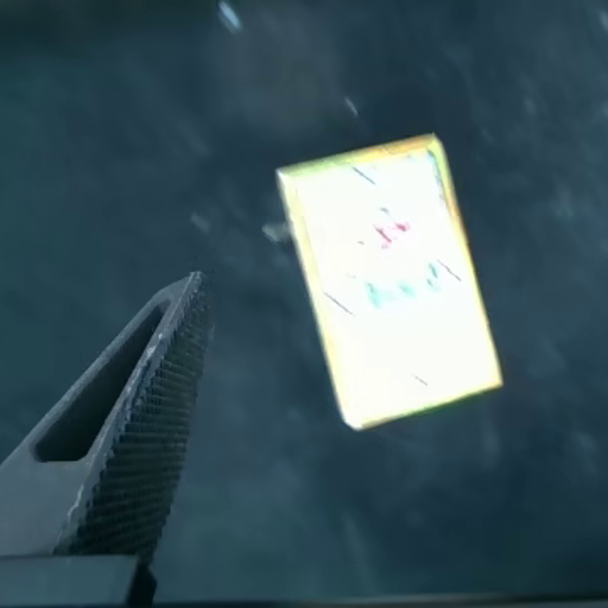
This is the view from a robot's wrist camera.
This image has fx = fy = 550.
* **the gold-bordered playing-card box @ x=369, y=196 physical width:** 6 cm
